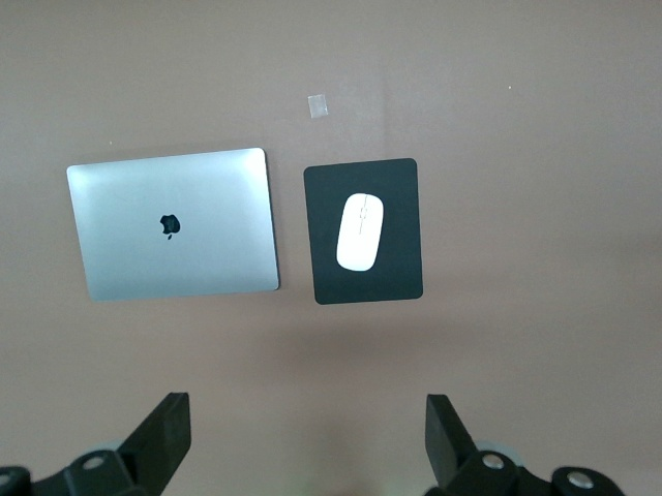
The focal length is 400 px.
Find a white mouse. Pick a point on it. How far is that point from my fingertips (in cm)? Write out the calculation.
Where the fingertips would meet: at (309, 403), depth ≈ 16.4 cm
White mouse: at (359, 235), depth ≈ 59.2 cm
Forward = object depth - fingertip depth = 59.2 - 16.4 = 42.8 cm
Right of the fingertips ≈ 4.7 cm
Down from the fingertips ≈ -8.8 cm
Distance = √(forward² + right² + down²) = √(42.8² + 4.7² + (-8.8)²) = 43.9 cm
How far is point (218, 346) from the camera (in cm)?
63.7
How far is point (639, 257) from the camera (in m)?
0.57
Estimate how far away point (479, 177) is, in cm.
56.9
